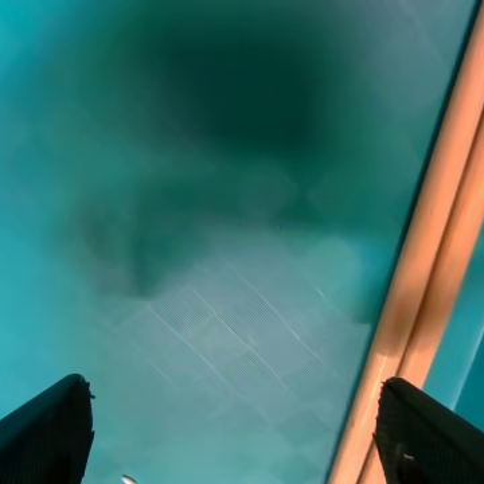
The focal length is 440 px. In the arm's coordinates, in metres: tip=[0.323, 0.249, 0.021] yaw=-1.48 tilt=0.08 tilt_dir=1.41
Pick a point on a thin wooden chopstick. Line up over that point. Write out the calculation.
Thin wooden chopstick: pixel (476, 73)
Where the gripper would land: (239, 332)
Offset right in the image: about 0.046 m
Offset up in the image: about 0.067 m
Image right, in the arm's axes = (cos(yaw), sin(yaw)) = (cos(-1.48), sin(-1.48)) = (0.091, -0.996)
Image up, in the arm's axes = (-sin(yaw), cos(yaw)) = (0.996, 0.091)
Move = offset right * image right + offset up * image up = 0.046 * (0.091, -0.996) + 0.067 * (0.996, 0.091) = (0.071, -0.040) m
Goal = tip + move = (0.323, 0.249) + (0.071, -0.040) = (0.394, 0.209) m
Length of the move = sqrt(0.071^2 + (-0.040)^2) = 0.081 m
Lined up before the move (within 0.02 m)? 0.081 >= 0.02, so no
